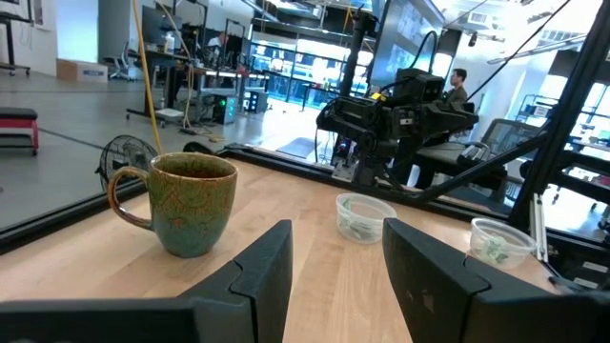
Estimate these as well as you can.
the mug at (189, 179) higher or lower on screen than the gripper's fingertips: higher
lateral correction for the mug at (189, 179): left
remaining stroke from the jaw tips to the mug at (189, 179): 22.2 cm
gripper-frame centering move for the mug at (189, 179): left 14.2 cm, down 6.6 cm
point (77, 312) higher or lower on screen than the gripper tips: lower
